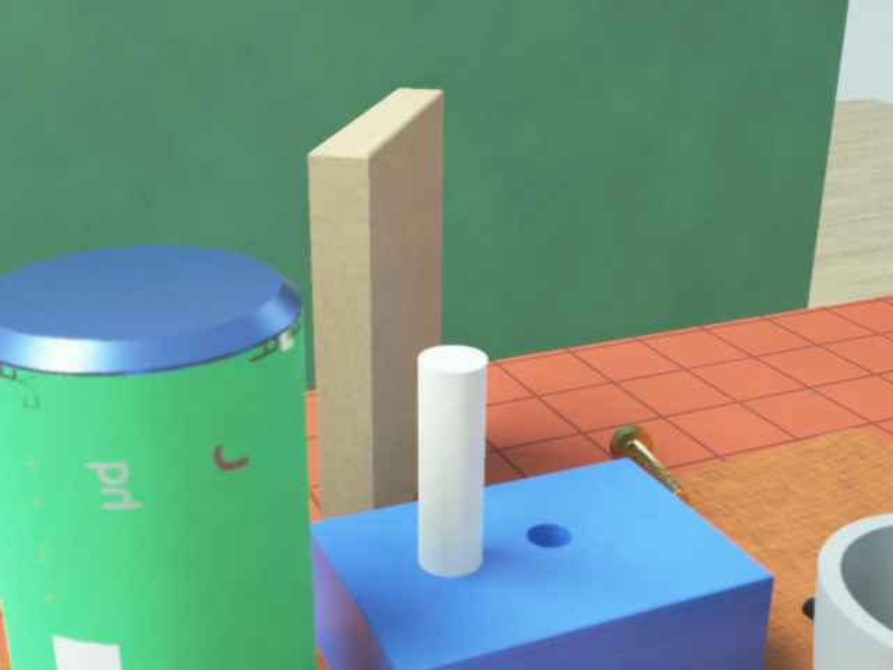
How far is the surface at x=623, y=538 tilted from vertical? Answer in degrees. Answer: 90
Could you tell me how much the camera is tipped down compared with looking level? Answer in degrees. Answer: 21
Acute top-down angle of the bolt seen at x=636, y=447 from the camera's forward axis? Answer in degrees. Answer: 14
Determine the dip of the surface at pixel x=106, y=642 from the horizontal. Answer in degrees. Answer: 90
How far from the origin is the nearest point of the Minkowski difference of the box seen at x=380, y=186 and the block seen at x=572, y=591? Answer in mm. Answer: 12
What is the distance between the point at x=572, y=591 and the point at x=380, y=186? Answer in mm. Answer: 118
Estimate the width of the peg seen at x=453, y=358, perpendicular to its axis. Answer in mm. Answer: 16
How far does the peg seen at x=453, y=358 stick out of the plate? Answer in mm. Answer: 56
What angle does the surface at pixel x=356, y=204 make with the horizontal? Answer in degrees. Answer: 90
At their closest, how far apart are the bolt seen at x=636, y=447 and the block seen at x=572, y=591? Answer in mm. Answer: 29
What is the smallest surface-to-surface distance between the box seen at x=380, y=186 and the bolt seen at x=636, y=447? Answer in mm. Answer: 64
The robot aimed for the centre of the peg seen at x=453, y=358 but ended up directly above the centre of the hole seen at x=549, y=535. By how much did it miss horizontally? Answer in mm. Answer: 29
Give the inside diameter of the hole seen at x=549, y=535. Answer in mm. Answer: 12
